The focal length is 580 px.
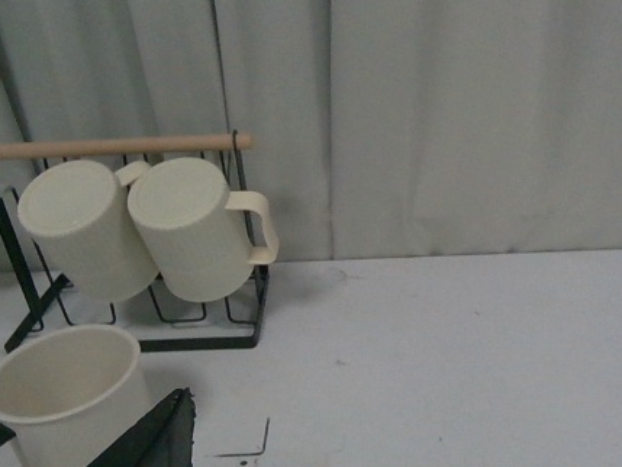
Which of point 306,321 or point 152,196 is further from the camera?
point 306,321

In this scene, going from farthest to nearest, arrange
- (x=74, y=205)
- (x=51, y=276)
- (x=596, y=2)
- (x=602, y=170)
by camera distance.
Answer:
(x=51, y=276), (x=602, y=170), (x=596, y=2), (x=74, y=205)

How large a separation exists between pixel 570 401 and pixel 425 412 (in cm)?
11.5

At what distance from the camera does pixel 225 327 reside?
54.9 cm

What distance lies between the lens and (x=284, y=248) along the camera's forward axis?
0.635 m

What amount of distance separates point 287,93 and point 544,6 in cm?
23.3

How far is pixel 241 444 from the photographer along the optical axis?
0.421m

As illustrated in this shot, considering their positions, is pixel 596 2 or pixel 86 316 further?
pixel 86 316

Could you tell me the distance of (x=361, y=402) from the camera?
1.474 ft

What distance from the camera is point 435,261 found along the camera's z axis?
2.071ft

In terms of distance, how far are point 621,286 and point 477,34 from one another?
0.957ft

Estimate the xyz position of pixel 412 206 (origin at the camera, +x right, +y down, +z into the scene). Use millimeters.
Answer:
(106, -28, 599)

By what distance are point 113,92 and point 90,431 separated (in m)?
0.313

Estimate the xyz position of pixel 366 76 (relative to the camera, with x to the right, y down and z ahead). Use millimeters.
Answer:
(49, -138, 513)

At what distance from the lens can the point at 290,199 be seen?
595 millimetres

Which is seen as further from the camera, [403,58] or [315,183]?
[315,183]

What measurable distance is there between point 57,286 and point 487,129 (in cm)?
44.5

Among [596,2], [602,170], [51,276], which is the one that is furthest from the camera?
[51,276]

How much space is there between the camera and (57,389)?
403 mm

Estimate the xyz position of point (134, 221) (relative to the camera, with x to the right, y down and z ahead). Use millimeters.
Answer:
(-128, -8, 432)

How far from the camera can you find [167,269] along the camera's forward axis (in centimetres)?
46.0

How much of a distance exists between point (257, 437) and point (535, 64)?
15.59 inches

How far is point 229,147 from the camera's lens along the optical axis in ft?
1.610
